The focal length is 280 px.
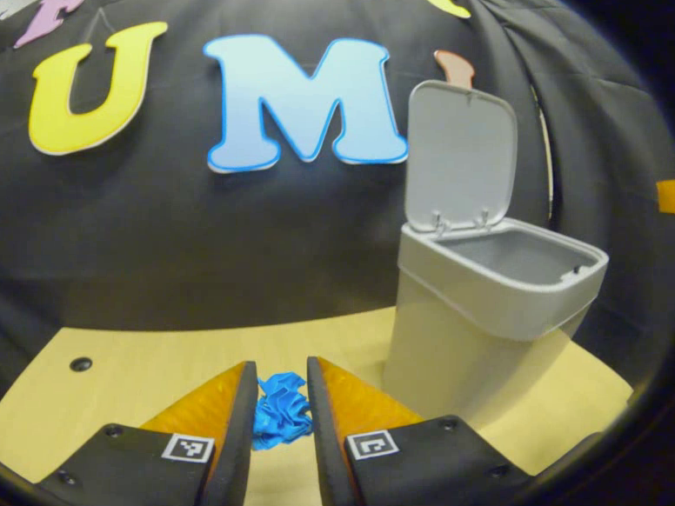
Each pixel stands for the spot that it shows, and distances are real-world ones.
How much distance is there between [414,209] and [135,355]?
57.5cm

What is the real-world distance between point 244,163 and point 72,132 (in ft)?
1.190

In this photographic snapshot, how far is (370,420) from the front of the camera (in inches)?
3.15

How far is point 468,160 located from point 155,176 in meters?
0.497

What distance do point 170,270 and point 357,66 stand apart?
1.930 ft

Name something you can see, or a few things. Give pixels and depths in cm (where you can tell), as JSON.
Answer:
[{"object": "wooden table", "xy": [138, 382], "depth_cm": 34.9}, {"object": "pale garbage bin", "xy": [486, 329]}, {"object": "blue crumpled paper", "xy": [280, 409]}]

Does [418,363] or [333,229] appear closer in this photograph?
[418,363]

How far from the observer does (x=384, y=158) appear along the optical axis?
0.511 meters

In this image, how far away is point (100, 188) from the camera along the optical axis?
1.184 feet

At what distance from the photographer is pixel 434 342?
0.285 metres

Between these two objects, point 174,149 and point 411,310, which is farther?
point 174,149

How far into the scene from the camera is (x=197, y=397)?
86 millimetres

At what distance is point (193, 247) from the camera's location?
18.20 inches

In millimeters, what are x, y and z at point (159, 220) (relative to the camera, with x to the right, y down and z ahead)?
(-317, -66, 424)

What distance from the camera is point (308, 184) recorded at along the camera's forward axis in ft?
1.607

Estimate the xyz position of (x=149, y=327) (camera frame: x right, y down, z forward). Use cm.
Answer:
(-40.5, 19.7, 49.3)

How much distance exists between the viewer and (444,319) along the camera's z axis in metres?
0.265
